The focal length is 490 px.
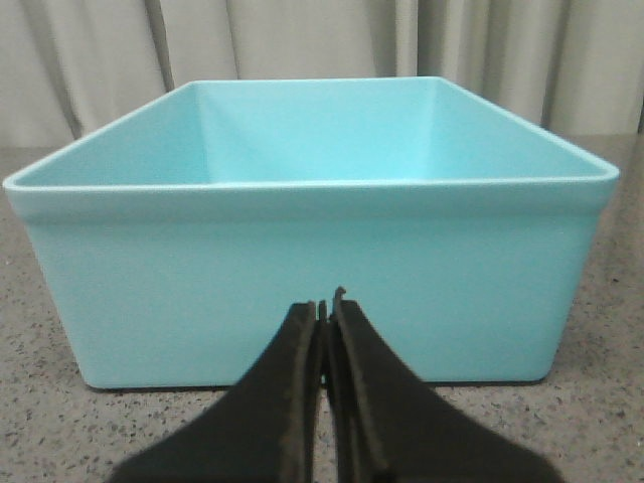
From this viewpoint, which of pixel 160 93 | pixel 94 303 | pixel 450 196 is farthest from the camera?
pixel 160 93

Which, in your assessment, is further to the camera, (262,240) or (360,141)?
(360,141)

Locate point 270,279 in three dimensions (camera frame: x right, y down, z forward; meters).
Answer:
(-0.021, 0.024, 0.201)

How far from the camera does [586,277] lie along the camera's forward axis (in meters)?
0.319

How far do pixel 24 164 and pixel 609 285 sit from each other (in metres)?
0.616

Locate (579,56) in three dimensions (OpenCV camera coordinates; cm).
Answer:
(34.1, -21.6, 66.2)

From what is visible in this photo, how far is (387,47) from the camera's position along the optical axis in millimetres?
658

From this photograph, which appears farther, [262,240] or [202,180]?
[202,180]

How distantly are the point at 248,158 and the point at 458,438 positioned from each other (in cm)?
44.7

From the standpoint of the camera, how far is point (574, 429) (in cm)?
20.5

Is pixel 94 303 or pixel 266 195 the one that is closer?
pixel 266 195

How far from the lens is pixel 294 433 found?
65 mm

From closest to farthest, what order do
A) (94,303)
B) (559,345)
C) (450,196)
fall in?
(450,196)
(94,303)
(559,345)

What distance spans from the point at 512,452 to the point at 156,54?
2.159 feet

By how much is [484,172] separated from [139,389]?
0.236m

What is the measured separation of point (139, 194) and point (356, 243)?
8.4 centimetres

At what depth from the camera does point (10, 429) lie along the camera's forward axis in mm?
211

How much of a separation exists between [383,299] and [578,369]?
0.109m

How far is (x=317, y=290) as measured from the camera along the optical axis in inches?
8.02

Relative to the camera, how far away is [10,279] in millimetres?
332

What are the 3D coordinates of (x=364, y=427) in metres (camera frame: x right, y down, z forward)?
(0.006, 0.028, 0.067)

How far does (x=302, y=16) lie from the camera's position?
0.623 metres

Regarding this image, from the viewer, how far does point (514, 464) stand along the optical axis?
2.26 inches
